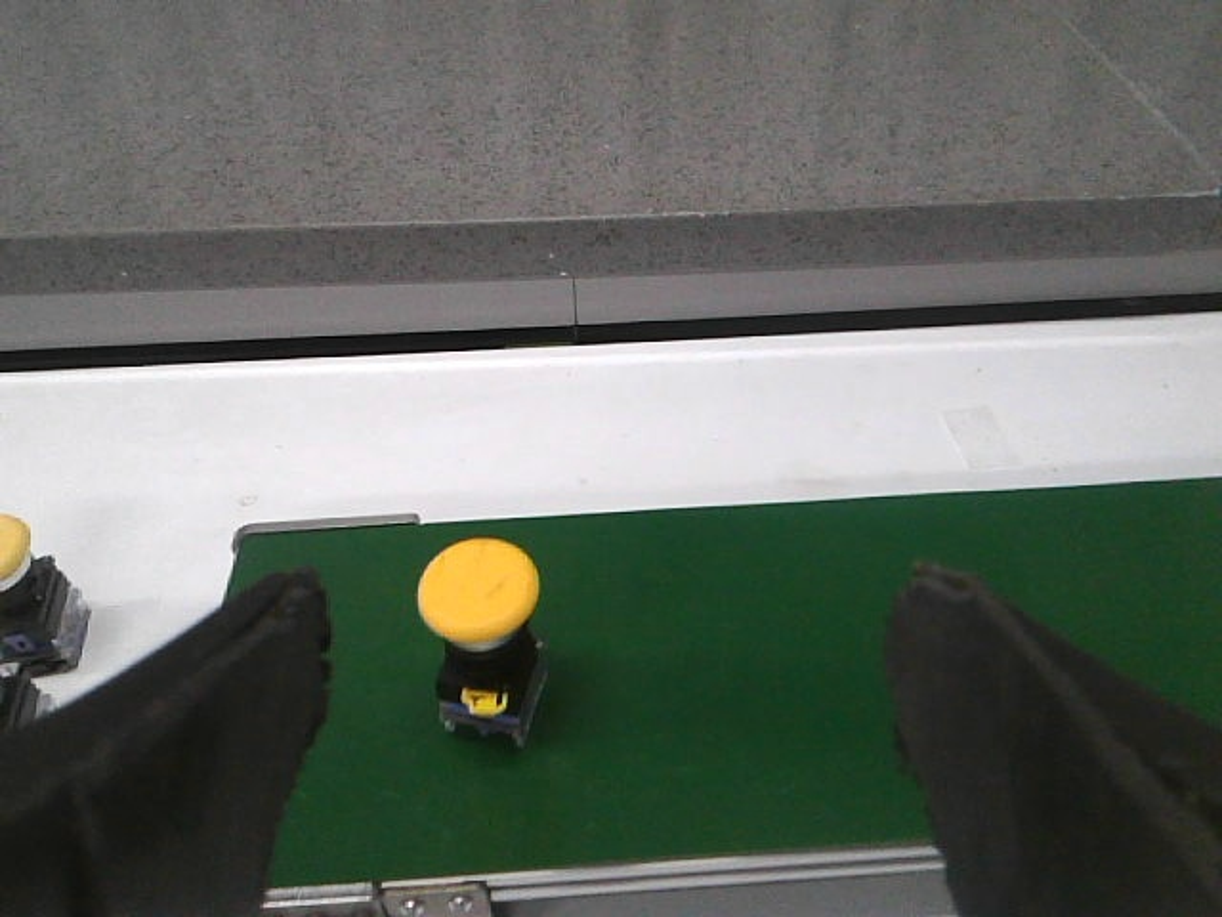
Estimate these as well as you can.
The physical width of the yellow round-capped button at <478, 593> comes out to 38 mm.
